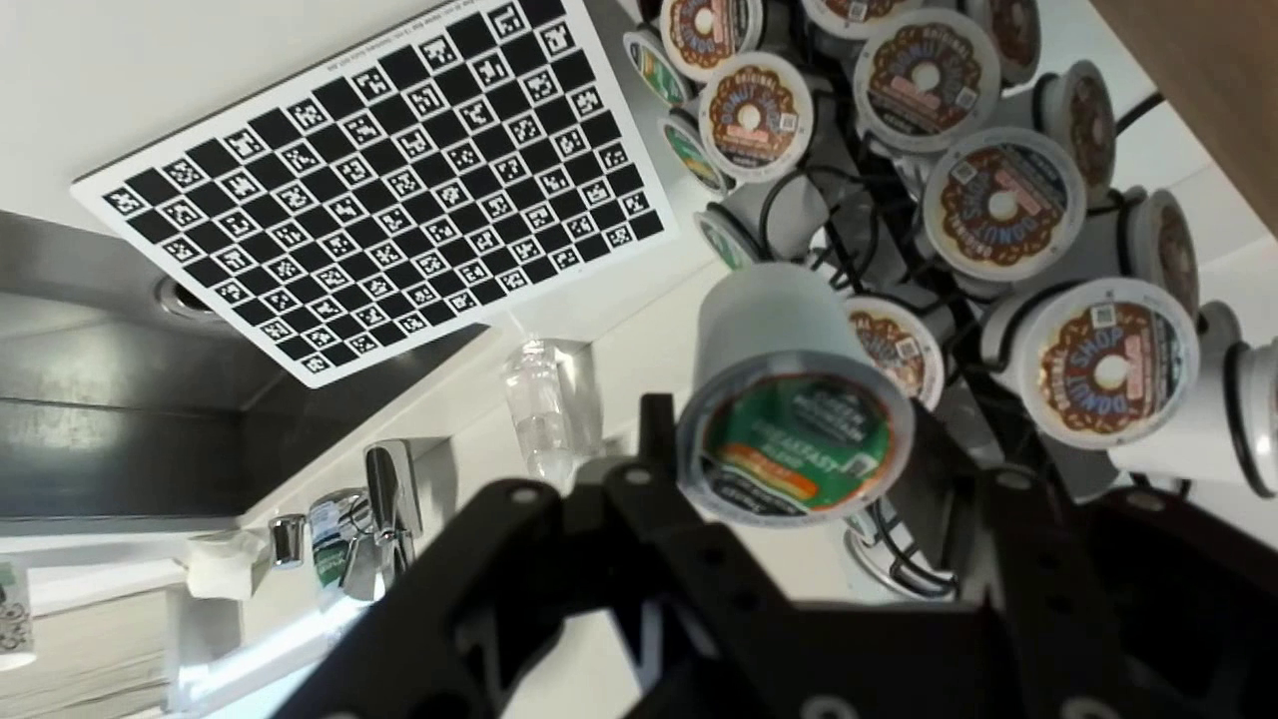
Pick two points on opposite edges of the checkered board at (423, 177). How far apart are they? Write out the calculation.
Physical size ≈ 28.8 cm
Edges: (186, 281), (619, 93)
Size in the image = √((619 - 186)² + (281 - 93)²) = 472 px
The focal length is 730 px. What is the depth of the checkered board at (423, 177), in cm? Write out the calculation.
Distance = focal length × physical size / size in the image = 730 × 28.8 / 472 = 44.5 cm
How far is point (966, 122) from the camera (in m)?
0.261
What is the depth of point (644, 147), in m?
0.472
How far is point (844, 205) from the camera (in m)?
0.338
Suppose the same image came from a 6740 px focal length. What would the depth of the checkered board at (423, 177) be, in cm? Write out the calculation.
Distance = focal length × physical size / size in the image = 6740 × 28.8 / 472 = 411.3 cm
